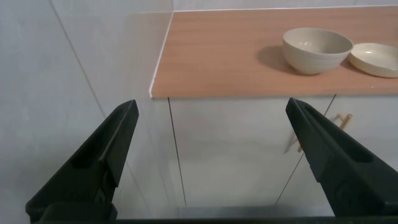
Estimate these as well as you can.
estimated depth of the shallow cream dish near (375,59) = 52.7 cm
distance between the point at (146,52) and the shallow cream dish near (375,59) = 59.1 cm
distance from camera to the point at (162,77) = 45.9 cm
viewer distance to the point at (289,133) = 53.8 cm
depth order the point at (163,82) vs the point at (135,77) - farther = the point at (163,82)
front-most of the point at (264,43), the point at (246,97) = the point at (246,97)
